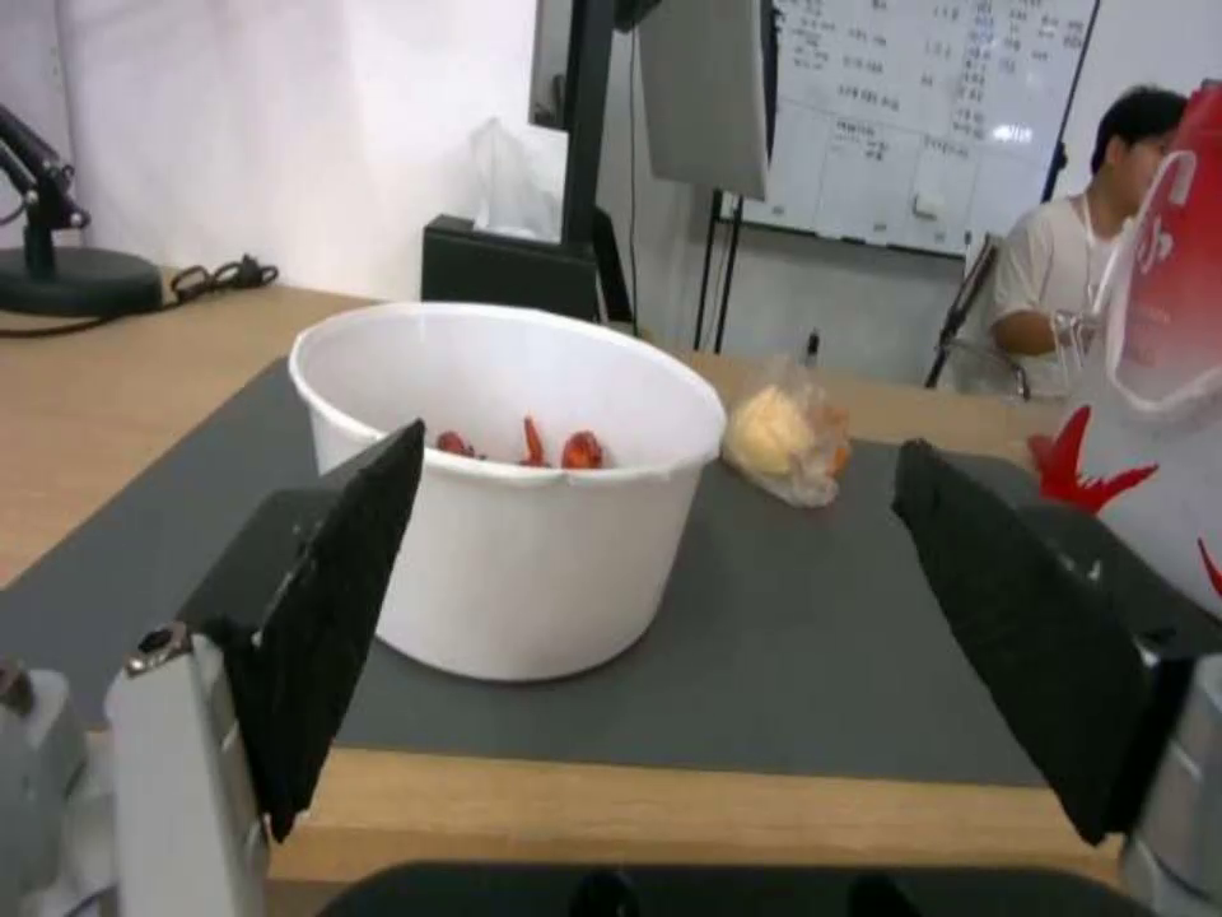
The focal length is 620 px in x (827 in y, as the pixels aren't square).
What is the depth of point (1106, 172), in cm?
192.9
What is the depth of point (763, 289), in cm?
327.2
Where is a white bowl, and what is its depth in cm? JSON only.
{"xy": [532, 571], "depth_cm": 25.8}
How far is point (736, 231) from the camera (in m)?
2.153
